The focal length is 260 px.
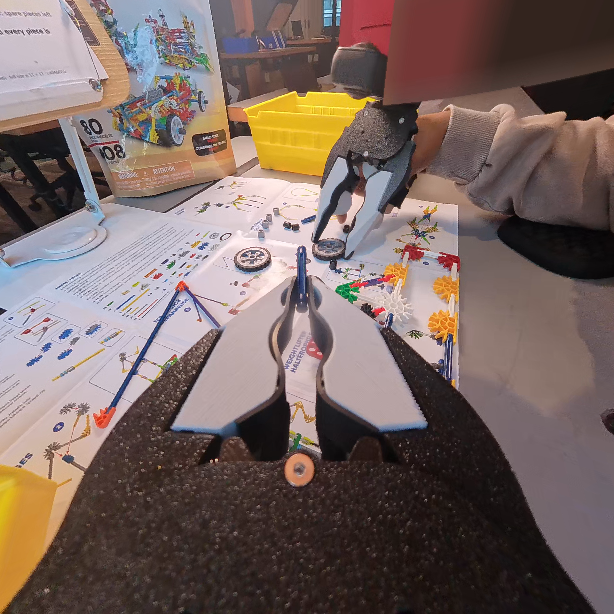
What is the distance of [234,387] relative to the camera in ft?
0.242

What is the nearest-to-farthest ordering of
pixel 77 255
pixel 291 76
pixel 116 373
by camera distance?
1. pixel 116 373
2. pixel 77 255
3. pixel 291 76

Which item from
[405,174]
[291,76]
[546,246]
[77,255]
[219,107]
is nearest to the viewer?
[405,174]

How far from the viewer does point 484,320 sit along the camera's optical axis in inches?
9.72

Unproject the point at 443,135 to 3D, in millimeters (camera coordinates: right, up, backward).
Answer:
(159, 201, -302)

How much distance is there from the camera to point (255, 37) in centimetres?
247.5

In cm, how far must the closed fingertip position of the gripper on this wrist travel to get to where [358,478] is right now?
11.3

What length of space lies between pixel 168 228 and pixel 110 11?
28.3 cm

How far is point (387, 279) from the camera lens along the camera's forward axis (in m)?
0.277

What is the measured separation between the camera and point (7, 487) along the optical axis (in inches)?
4.76

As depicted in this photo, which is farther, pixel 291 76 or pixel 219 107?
pixel 291 76

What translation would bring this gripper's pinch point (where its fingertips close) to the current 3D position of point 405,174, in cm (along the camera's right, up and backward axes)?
(10.3, 12.4, -11.6)

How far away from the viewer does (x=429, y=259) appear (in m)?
0.315

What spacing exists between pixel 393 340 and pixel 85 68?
441mm

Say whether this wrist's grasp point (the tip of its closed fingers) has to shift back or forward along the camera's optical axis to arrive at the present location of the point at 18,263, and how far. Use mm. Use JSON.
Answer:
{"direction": "forward", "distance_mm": 172}

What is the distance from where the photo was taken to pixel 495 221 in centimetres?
37.0

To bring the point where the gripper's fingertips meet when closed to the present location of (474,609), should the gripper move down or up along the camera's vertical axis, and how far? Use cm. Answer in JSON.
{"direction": "down", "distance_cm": 5.8}

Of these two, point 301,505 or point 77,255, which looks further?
point 77,255

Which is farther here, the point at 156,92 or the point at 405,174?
the point at 156,92

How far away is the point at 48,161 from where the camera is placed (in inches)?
93.21

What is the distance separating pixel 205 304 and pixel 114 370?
9.6 cm

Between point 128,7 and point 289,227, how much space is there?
1.171 ft

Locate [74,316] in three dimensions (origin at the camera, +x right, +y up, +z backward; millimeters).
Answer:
(-238, -10, -264)

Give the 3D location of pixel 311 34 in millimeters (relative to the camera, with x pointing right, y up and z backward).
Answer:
(82, 4503, -4255)

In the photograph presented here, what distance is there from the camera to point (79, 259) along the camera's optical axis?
33.3 cm

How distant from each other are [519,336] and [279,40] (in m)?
3.769

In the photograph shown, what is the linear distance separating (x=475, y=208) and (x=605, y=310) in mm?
215
